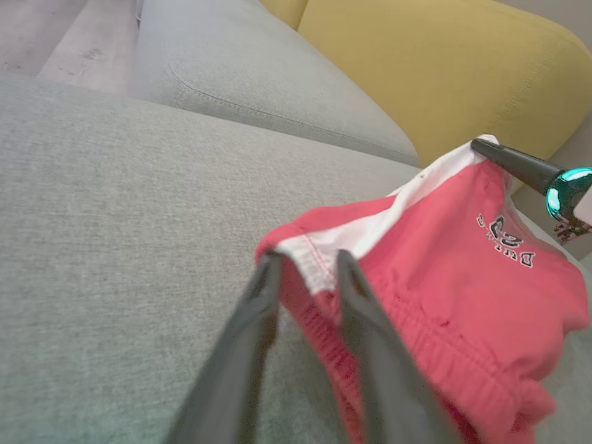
- How far back from the lens is point (116, 259) in mm? Digits only.
= 124
- What's the z-distance of point (100, 347) from the camera in mm? Digits only.
= 98
- Does point (192, 320) appear closer to the camera than point (37, 90) in this picture?
= Yes
- What depth would a depth sensor at the camera report for point (158, 216) in mm? Digits only.
= 150
- Is point (71, 231) out past 240 millimetres from the camera?
= No
- Determine the distance from point (192, 320) to point (200, 126). [mm] Digits only.
= 181
- Estimate how far point (71, 231) lies from point (116, 259) in the physical scene. [mm] Digits only.
= 23
